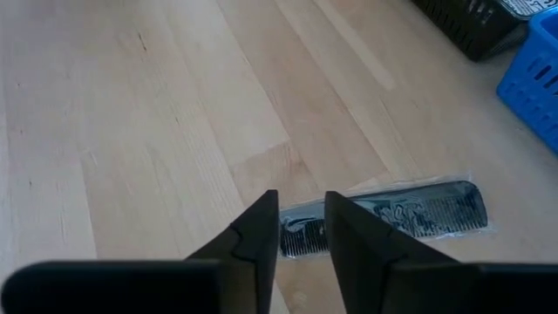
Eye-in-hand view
Which sideways move, left or right, lines the gripper up with the blue bin located at column 527, row 87?
[A] left
[B] right

[B]

For moving the blue bin located at column 527, row 87 to the black bin located at column 483, row 24, state the direction in the image: up or down.
[A] up
[B] down

[A]

To keep away from the black bin located at column 483, row 24, should the gripper head left or head right?
[A] right
[B] left

[B]

